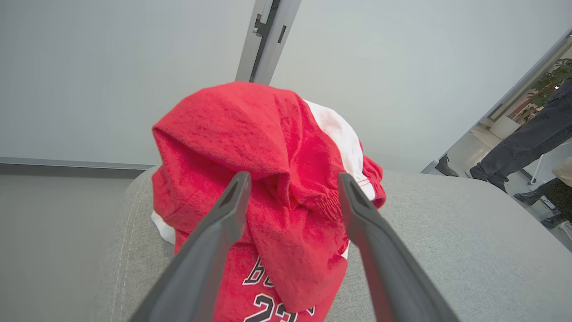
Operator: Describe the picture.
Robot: Two dark gripper fingers reach toward a crumpled red garment with white parts and the number 23, lying on a grey surface, with someone's dark-clothed legs at the right edge.
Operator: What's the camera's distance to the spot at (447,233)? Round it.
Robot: 37 cm
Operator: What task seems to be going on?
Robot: The gripper seems to be about to pick up or handle a crumpled piece of clothing.
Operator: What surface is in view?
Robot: A plain grey surface
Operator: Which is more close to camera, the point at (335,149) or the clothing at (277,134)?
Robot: the clothing at (277,134)
